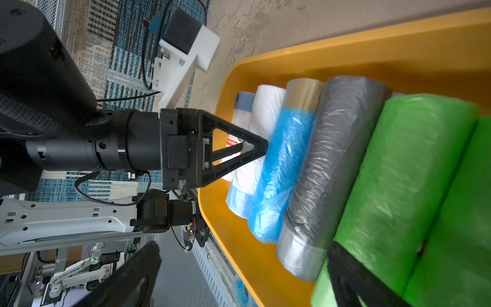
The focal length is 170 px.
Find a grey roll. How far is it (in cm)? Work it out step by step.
Pixel: (332, 164)
Edges: (286, 269), (363, 76)
Size in pixels = sqrt((363 - 286)**2 + (269 - 76)**2) = 208 px
Physical size ~ 15.0 cm
Depth = focal length * physical size / size in pixels = 170 * 15.0 / 208 = 12.3 cm
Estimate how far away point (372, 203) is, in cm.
10.7
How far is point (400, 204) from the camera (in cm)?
9.8
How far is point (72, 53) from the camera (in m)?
0.502
